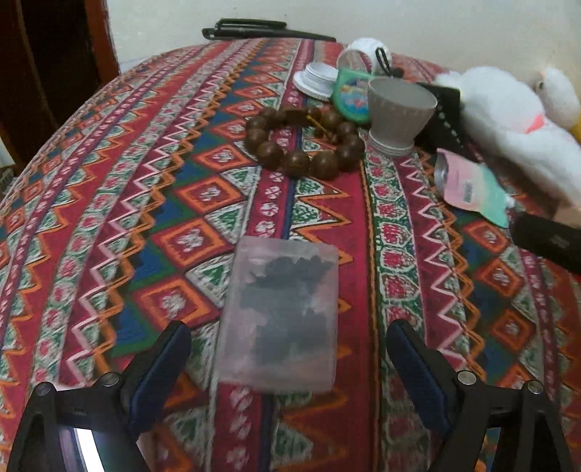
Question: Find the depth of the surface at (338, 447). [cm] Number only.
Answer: 8.4

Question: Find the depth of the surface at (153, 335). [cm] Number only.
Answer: 10.7

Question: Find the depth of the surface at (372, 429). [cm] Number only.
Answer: 8.8

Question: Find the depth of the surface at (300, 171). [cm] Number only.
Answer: 16.3

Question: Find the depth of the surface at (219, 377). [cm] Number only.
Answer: 9.9

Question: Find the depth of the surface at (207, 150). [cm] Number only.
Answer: 18.0

